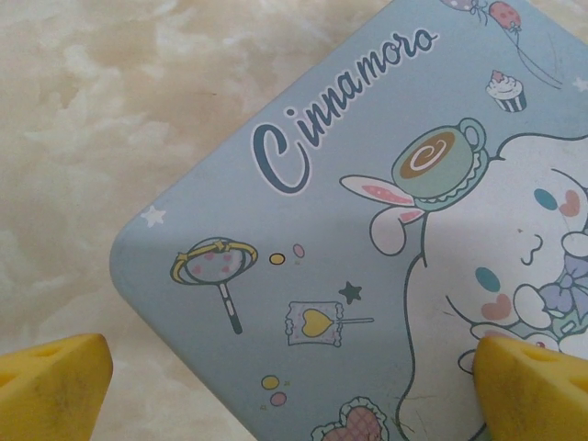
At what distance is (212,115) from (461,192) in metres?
0.137

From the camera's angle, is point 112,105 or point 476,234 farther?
point 112,105

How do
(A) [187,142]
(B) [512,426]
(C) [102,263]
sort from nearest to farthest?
(B) [512,426] < (C) [102,263] < (A) [187,142]

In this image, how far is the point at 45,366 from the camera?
0.239ft

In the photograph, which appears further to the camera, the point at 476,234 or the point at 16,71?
the point at 16,71

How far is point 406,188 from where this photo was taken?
103 millimetres

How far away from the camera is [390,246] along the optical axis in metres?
0.098

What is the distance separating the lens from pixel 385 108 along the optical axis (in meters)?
0.108

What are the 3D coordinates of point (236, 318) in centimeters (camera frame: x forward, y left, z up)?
(9.1, 1.3, -2.4)

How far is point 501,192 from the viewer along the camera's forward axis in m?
0.105

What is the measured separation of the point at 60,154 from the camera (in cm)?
18.0

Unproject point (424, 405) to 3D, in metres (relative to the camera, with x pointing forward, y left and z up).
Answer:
(0.090, -0.034, -0.046)

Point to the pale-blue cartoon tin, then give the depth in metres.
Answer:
(367, 231), 0.099 metres

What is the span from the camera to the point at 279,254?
9.5cm

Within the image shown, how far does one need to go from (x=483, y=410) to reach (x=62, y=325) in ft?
0.529

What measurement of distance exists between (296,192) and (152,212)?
1.54 inches

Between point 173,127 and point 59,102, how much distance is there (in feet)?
0.202

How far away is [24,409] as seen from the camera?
66 millimetres
